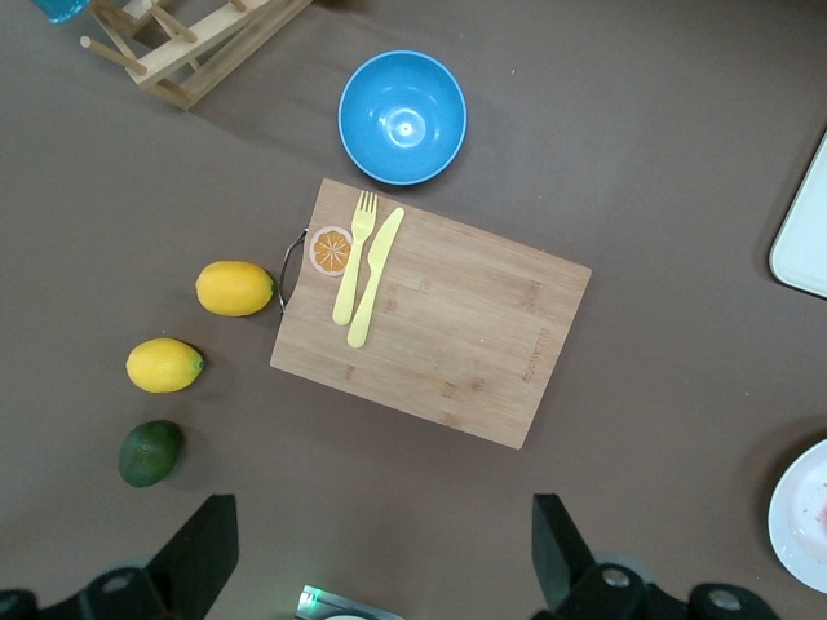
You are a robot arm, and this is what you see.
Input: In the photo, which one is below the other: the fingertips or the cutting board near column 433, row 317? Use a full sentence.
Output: The fingertips appear below the cutting board near column 433, row 317 in the photo.
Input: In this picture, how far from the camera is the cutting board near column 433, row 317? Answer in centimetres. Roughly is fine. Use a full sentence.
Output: The distance from the camera to the cutting board comes out to 60 centimeters.
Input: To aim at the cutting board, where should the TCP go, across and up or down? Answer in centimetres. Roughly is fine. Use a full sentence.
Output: Aiming the tool tip at the cutting board without moving forward requires 3 centimeters right and 2 centimeters up.
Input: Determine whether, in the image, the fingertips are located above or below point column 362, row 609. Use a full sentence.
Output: In the image, the fingertips are above point column 362, row 609.
